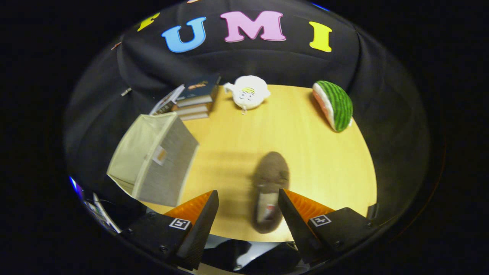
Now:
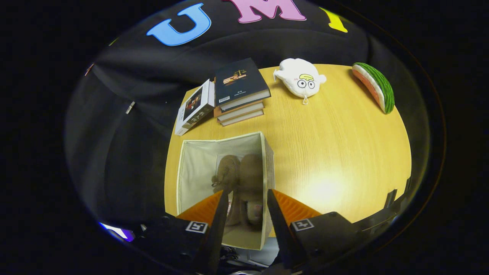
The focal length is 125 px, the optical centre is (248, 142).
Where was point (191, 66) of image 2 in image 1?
[181, 73]
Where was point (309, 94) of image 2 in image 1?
[248, 105]
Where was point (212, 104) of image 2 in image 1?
[173, 100]
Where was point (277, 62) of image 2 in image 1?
hidden
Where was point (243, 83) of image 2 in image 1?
[199, 89]
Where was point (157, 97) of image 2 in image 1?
[148, 91]
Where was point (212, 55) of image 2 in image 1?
[198, 67]
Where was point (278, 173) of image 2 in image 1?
[195, 161]
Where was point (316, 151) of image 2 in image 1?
[233, 149]
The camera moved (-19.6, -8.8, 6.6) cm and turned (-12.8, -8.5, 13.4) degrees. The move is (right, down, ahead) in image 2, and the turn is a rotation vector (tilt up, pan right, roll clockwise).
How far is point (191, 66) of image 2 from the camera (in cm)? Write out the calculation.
Same point in image 1: (181, 73)
Lens distortion: too large to triangulate
Estimated depth ~ 55.4 cm
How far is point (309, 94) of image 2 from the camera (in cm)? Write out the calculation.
Same point in image 1: (248, 105)
Lens distortion: too large to triangulate
Estimated depth ~ 36.5 cm
